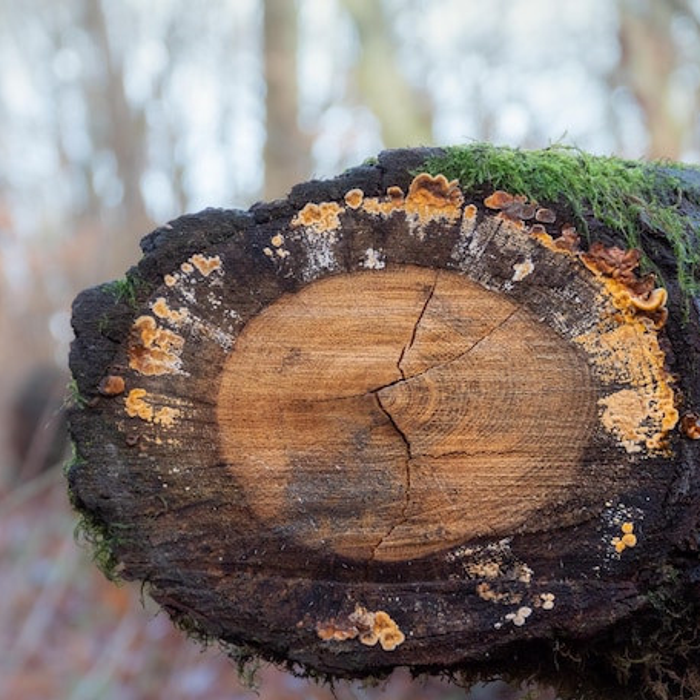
Question: Planning a pinch grasp: is the cracked tree core narrower than the 10 cm finger gap?
[A] Yes
[B] No
Answer: B

Question: i need the depth for the cracked tree core
[A] 59.4 cm
[B] 32.2 cm
Answer: A

